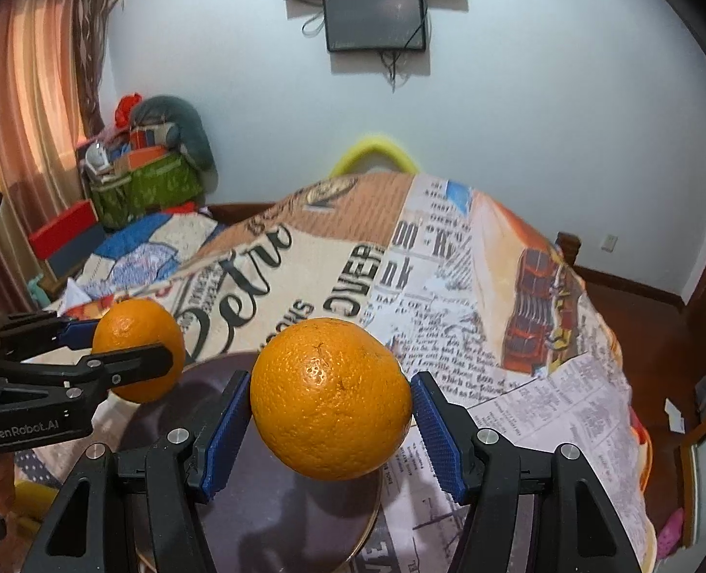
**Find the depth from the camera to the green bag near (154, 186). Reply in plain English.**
Along the camera's viewing axis, the green bag near (154, 186) is 119.9 cm out.

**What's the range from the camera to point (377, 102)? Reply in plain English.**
The distance from the camera to point (377, 102) is 111.0 cm.

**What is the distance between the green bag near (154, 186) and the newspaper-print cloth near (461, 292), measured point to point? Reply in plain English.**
The distance from the green bag near (154, 186) to the newspaper-print cloth near (461, 292) is 148.8 cm.

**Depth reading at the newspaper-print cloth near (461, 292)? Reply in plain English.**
The newspaper-print cloth near (461, 292) lies at roughly 34.2 cm from the camera.

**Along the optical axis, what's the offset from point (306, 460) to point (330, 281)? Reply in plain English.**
The depth of point (330, 281) exceeds that of point (306, 460) by 27.0 cm.

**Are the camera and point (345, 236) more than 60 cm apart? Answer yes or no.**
No

